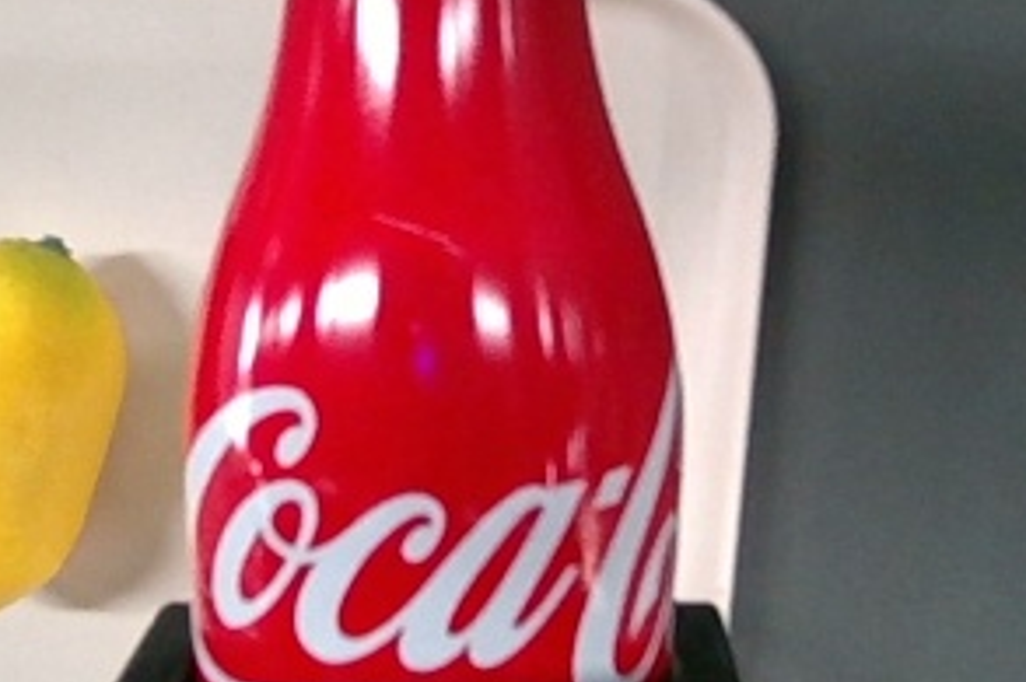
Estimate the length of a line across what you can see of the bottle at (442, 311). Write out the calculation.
True size: about 4.1 cm
Edges: (204, 311), (667, 311)
Size in pixels = 667 - 204 = 463 px
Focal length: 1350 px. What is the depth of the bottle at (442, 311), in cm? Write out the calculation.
Distance from the camera = focal length * true size / size in pixels = 1350 * 4.1 / 463 = 12.0 cm
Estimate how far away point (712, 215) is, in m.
0.307
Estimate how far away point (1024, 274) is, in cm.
30.4
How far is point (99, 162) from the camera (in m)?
0.323
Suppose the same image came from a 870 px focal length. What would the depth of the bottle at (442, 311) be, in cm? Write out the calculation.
Distance from the camera = focal length * true size / size in pixels = 870 * 4.1 / 463 = 7.7 cm
